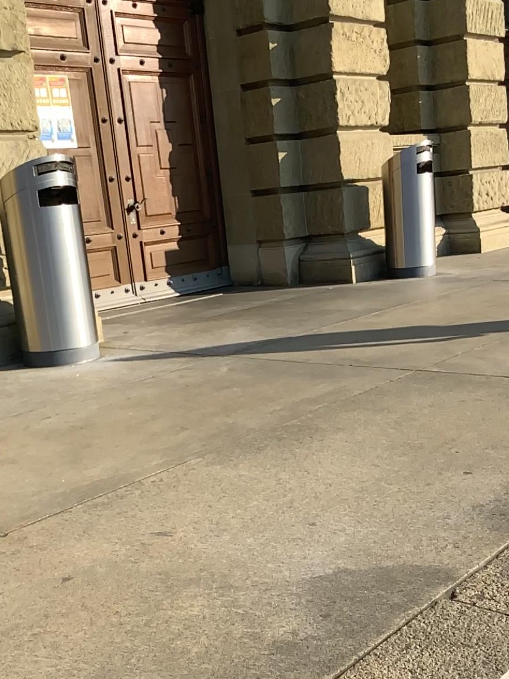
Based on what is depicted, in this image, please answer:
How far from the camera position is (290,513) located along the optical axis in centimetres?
274

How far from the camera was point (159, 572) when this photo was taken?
2.40 metres

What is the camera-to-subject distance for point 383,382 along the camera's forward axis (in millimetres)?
4239

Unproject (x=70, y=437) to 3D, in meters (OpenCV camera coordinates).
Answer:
(-0.77, 0.41, 3.77)

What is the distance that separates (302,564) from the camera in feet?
7.78

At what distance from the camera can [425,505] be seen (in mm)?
2700

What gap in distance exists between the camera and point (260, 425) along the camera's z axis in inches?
146

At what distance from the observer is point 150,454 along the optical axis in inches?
136

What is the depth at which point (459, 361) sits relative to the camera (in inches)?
176

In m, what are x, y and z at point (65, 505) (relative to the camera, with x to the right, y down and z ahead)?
(-0.63, 0.55, 2.97)

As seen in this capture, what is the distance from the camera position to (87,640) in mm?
2048
